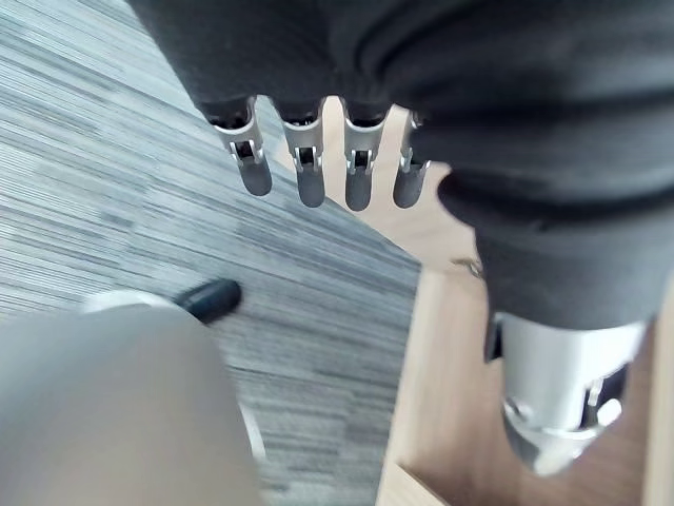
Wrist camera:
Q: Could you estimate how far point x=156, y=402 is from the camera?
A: approx. 9.9cm
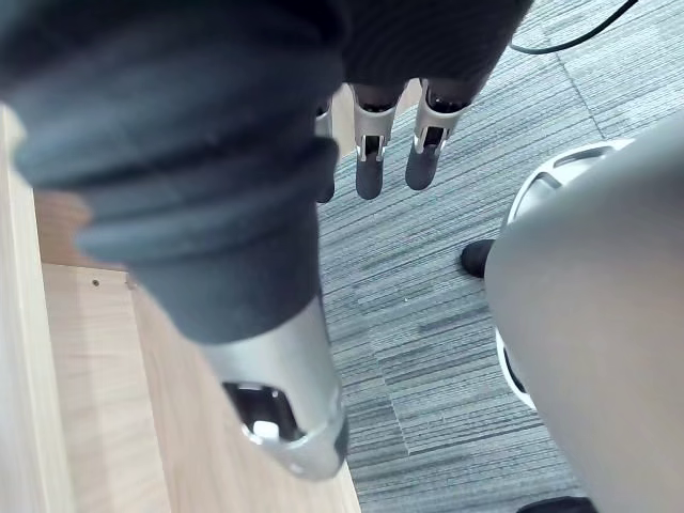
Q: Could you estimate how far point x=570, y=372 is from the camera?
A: approx. 10.3cm
